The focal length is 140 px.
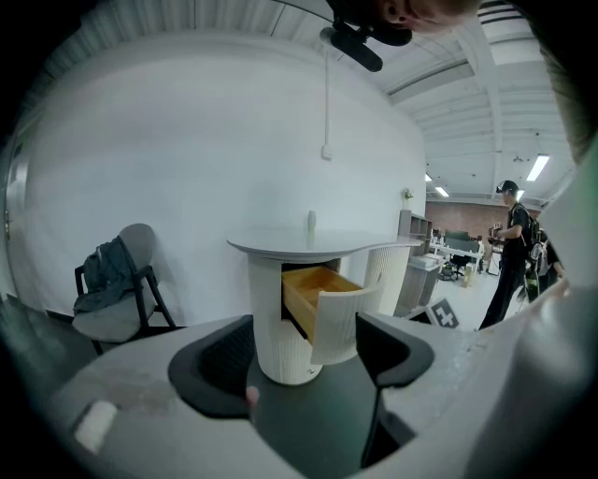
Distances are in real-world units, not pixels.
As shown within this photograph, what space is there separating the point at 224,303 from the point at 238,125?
113.2 centimetres

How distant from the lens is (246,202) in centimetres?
77.6

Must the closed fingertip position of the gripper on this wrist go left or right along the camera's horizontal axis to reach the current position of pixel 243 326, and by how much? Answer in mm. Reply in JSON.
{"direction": "left", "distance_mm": 53}

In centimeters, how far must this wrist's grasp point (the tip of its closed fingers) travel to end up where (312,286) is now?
44.5

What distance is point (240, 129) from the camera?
668 millimetres

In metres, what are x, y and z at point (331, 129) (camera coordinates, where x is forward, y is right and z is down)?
(0.896, 0.214, -0.866)

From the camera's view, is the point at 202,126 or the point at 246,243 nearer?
the point at 246,243

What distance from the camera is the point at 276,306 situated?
0.44 metres

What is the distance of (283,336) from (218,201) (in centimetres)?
75.2

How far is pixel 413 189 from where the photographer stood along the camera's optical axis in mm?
1472

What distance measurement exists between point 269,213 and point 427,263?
164.2 cm

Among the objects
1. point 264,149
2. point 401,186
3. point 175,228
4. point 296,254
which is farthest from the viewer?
point 401,186

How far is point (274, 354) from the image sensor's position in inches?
19.69

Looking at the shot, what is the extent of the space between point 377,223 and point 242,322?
4.620 ft

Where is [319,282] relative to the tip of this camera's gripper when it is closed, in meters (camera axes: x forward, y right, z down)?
(0.440, 0.056, 0.104)

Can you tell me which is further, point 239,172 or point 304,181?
point 304,181

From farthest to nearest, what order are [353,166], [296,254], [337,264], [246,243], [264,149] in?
[353,166] > [264,149] > [337,264] > [246,243] > [296,254]

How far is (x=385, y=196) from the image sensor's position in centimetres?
125.1

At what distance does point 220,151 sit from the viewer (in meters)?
0.65

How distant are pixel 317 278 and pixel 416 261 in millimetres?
1440

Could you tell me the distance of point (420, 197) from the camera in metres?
1.59

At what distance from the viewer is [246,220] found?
0.80 meters

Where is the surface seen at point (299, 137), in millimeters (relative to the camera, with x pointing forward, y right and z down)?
(820, -25, -706)

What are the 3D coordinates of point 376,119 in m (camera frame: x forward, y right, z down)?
(1.051, 0.732, -1.243)

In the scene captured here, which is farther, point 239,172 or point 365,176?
point 365,176

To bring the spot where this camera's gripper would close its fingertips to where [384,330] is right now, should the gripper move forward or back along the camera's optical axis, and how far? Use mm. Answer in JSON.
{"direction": "back", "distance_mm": 35}

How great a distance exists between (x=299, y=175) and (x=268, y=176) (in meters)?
0.20
